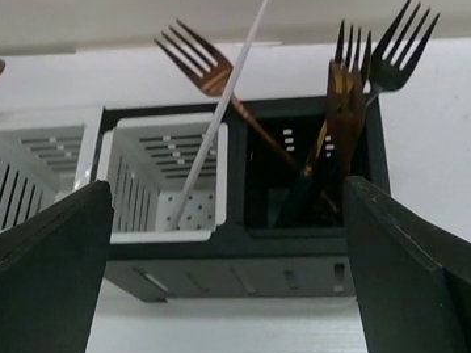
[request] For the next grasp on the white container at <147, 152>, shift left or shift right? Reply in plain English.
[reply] To reach the white container at <147, 152>, the hand has to go left.
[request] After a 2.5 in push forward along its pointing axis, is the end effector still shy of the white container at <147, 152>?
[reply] Yes.
